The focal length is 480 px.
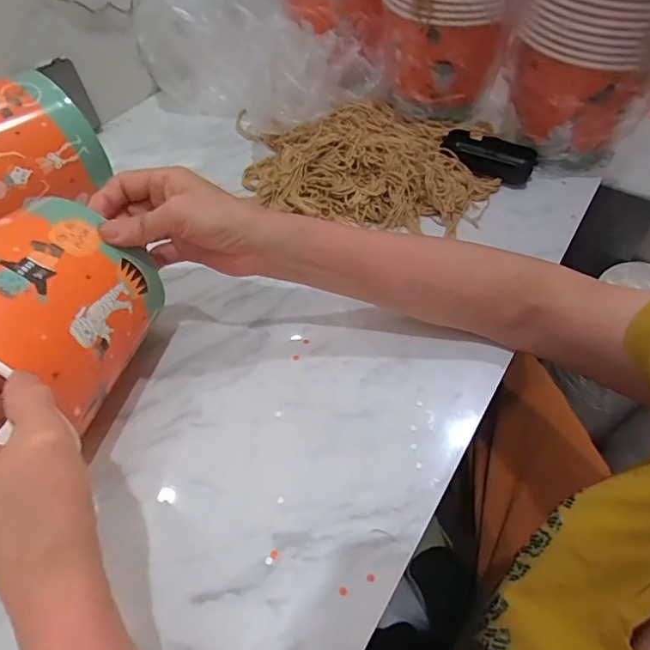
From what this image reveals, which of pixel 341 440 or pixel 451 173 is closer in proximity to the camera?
pixel 341 440

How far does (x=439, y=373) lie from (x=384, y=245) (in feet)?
0.408

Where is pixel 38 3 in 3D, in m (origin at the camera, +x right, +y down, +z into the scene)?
(-0.315, -0.354, 0.536)

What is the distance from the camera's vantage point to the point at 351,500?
0.361m

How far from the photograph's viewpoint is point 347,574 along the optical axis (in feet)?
1.100

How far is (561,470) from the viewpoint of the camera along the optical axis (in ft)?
1.883

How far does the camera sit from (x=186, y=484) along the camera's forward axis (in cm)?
37.2

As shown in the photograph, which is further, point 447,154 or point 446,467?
point 447,154

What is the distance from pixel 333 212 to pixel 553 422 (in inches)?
14.94

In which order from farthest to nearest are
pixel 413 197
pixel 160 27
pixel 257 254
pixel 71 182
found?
pixel 160 27, pixel 413 197, pixel 71 182, pixel 257 254

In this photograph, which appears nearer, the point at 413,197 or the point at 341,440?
the point at 341,440

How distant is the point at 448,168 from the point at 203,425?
1.218 feet

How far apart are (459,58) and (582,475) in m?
0.513

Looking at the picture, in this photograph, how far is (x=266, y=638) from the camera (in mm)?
317

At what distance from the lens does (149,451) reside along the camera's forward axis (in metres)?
0.390

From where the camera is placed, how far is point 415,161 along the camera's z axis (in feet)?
1.702

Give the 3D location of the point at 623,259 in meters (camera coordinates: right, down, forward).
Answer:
(0.456, -0.100, 0.711)

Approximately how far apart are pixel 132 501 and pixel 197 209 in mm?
219

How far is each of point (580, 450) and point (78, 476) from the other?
555 mm

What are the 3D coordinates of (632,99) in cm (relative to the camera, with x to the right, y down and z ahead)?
(31.4, -23.0, 46.9)

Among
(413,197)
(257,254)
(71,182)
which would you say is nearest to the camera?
(257,254)

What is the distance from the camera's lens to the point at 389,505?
0.358 meters

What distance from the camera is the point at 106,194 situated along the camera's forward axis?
0.373 meters
